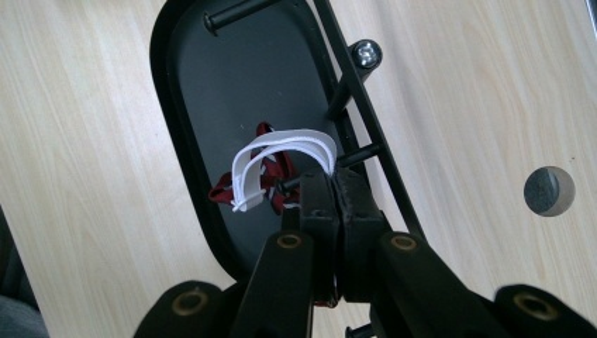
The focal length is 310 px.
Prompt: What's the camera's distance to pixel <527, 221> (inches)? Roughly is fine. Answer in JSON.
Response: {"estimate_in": 12}

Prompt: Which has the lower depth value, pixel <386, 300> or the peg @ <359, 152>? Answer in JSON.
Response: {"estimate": "pixel <386, 300>"}

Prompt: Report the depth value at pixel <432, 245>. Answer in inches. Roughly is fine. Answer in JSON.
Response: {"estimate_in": 12}

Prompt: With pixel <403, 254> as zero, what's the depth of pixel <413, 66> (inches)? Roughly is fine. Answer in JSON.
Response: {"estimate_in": 9}

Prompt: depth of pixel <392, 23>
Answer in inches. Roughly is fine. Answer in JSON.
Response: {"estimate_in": 12}

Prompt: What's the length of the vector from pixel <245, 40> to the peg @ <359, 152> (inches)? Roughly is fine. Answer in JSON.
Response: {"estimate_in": 9}

